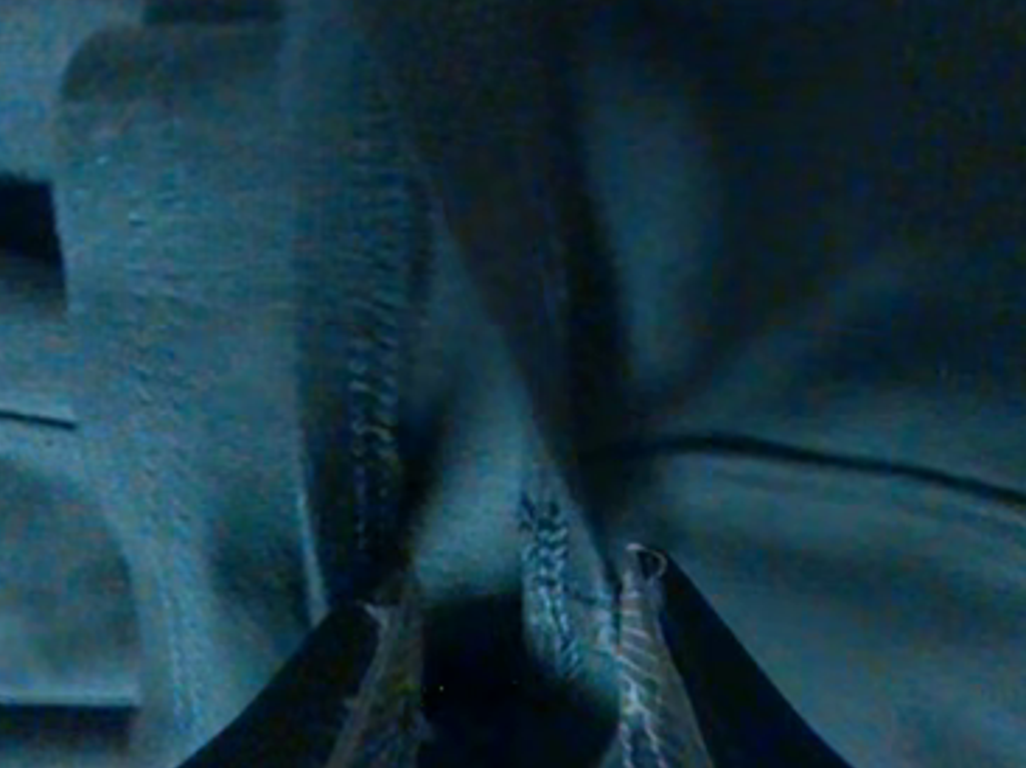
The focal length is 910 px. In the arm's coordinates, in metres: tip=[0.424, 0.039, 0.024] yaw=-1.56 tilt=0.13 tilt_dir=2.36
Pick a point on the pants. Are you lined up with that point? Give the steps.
Pants: at (982, 208)
Where the gripper would land: (531, 551)
Offset right in the image ≈ 0.045 m
Offset up in the image ≈ 0.039 m
Image right, in the arm's axes = (cos(yaw), sin(yaw)) = (cos(-1.56), sin(-1.56)) = (0.011, -1.000)
Image up, in the arm's axes = (-sin(yaw), cos(yaw)) = (1.000, 0.011)
Move = offset right × image right + offset up × image up = 0.045 × (0.011, -1.000) + 0.039 × (1.000, 0.011) = (0.039, -0.045) m
Goal = tip + move = (0.424, 0.039) + (0.039, -0.045) = (0.463, -0.006) m
Length of the move = √(0.039² + (-0.045)²) = 0.060 m
Lined up (within 0.02 m)? 0.060 ≥ 0.02, so no
